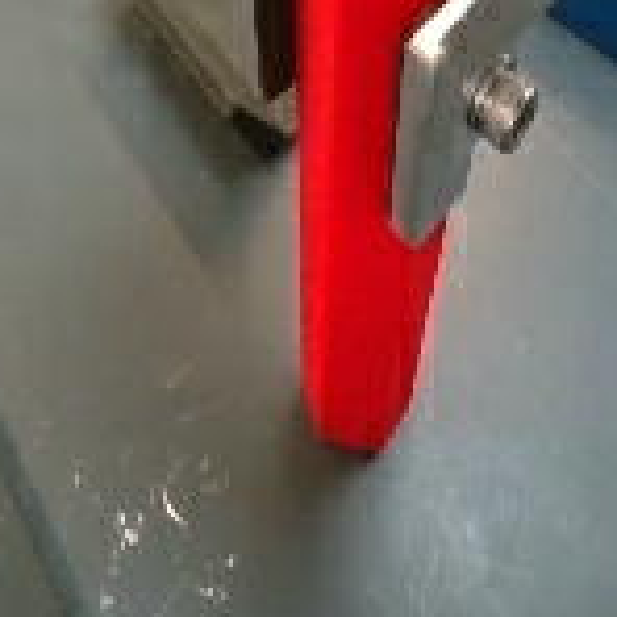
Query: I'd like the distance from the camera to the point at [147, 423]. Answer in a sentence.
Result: Relative to the camera, the point at [147, 423] sits at a depth of 0.241 metres.
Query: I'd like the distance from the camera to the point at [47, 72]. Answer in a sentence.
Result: Relative to the camera, the point at [47, 72] sits at a depth of 0.310 metres.
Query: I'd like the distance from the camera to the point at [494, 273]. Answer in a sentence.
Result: Relative to the camera, the point at [494, 273] sits at a depth of 0.268 metres.
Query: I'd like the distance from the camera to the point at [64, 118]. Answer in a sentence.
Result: Relative to the camera, the point at [64, 118] sits at a depth of 0.298 metres.
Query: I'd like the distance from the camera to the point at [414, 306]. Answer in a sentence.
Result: Relative to the camera, the point at [414, 306] sits at a depth of 0.188 metres.
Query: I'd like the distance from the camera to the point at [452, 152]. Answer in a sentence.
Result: Relative to the camera, the point at [452, 152] sits at a depth of 0.124 metres.
